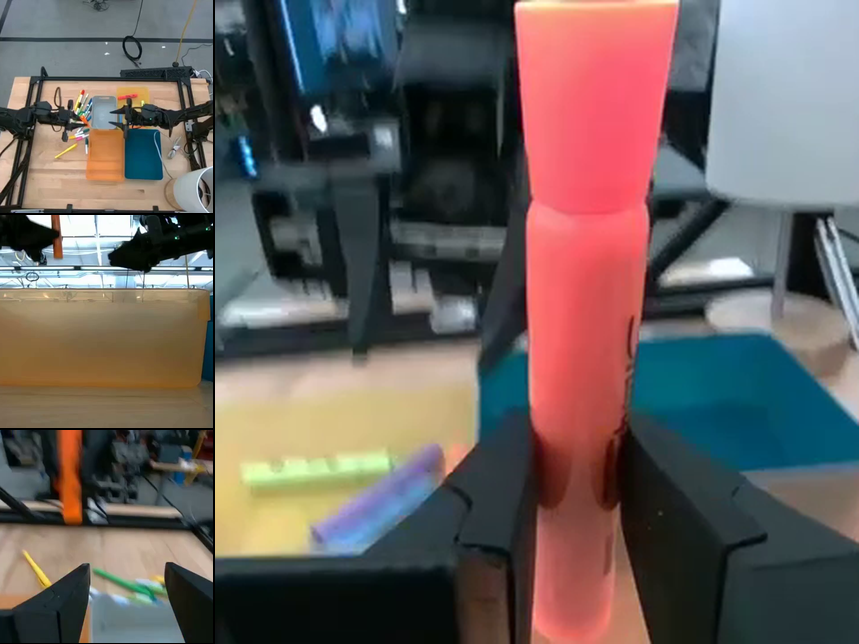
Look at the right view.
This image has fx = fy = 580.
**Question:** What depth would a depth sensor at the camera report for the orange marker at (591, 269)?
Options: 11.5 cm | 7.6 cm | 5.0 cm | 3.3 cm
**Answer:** 7.6 cm

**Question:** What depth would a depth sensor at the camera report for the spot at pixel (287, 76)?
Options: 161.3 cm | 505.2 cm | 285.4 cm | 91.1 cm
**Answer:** 91.1 cm

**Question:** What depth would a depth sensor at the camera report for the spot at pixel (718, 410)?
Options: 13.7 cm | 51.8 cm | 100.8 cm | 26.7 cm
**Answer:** 51.8 cm

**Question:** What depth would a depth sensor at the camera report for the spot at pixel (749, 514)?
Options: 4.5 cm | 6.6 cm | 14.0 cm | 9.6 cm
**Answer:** 6.6 cm

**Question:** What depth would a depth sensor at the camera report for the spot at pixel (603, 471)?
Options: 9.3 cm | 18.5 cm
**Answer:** 9.3 cm

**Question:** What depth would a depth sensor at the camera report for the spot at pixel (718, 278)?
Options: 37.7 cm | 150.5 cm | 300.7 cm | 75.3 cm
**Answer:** 75.3 cm

